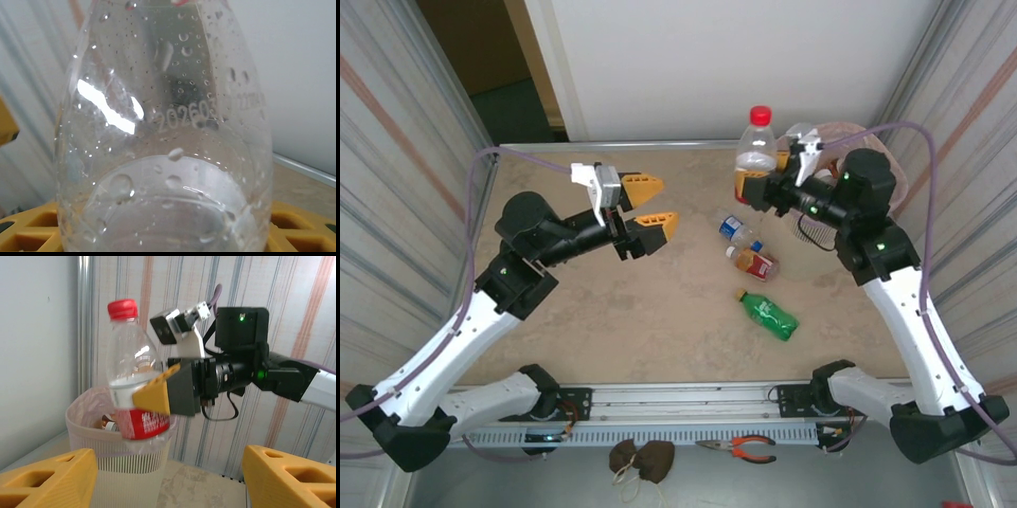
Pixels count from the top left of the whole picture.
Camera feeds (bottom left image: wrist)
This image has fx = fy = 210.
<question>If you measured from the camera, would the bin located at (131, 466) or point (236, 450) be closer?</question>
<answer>Pretty sure it's the bin located at (131, 466).</answer>
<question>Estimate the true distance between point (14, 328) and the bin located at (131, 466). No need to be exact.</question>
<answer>approx 57 cm</answer>
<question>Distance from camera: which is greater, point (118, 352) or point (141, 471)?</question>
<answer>That's point (141, 471).</answer>
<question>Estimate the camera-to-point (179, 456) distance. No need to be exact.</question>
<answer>Roughly 85 cm from the viewpoint.</answer>
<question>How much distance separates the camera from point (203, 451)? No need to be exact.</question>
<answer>It's about 81 cm away.</answer>
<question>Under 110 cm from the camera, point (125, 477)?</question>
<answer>Yes</answer>
